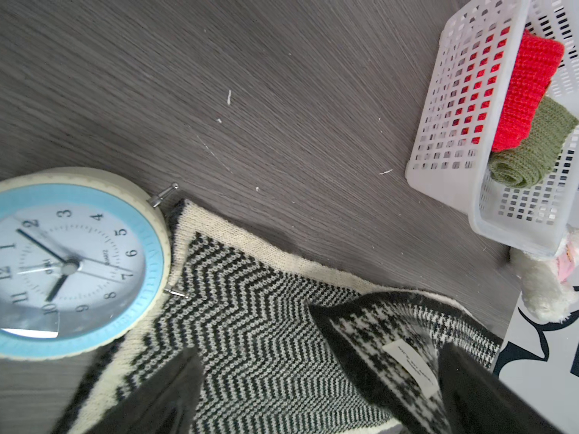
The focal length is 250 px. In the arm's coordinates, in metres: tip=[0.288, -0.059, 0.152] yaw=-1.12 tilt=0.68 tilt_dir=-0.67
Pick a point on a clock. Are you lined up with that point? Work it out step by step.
Clock: at (61, 267)
Spot straight below the gripper: (214, 260)
Offset right in the picture ≈ -0.079 m
Offset up in the picture ≈ 0.025 m, after correcting for the viewing angle (in raw pixels, the point is below the landing spot)
Picture right, in the arm's axes = (cos(yaw), sin(yaw)) = (cos(-1.12), sin(-1.12)) = (0.436, -0.900)
Picture up, in the arm's axes = (-sin(yaw), cos(yaw)) = (0.900, 0.436)
Move = offset right * picture right + offset up * picture up = -0.079 * (0.436, -0.900) + 0.025 * (0.900, 0.436) = (-0.012, 0.082) m
New position = tip + move = (0.288, -0.059) + (-0.012, 0.082) = (0.276, 0.023) m
Distance to move = sqrt((-0.012)^2 + 0.082^2) = 0.083 m
Lined up (within 0.02 m)? 0.083 >= 0.02, so no
